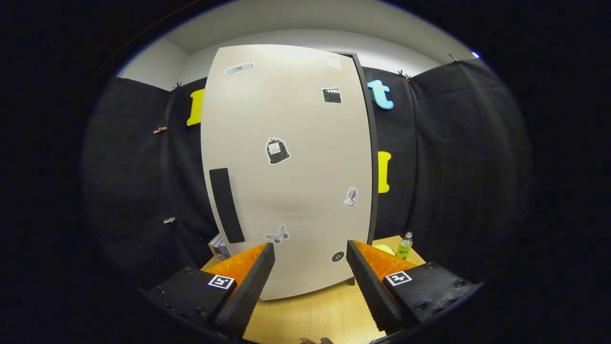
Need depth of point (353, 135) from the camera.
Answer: 30.9 cm, roughly.
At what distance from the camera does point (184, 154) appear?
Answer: It's about 74.7 cm away.
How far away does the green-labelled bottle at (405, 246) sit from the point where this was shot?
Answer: 53.5 cm, roughly.
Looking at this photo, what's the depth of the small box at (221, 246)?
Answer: I'd estimate 47.3 cm.
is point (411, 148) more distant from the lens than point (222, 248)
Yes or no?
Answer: yes
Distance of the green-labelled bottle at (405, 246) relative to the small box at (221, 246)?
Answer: It's about 76.1 cm.
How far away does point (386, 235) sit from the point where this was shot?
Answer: Maybe 99.5 cm.
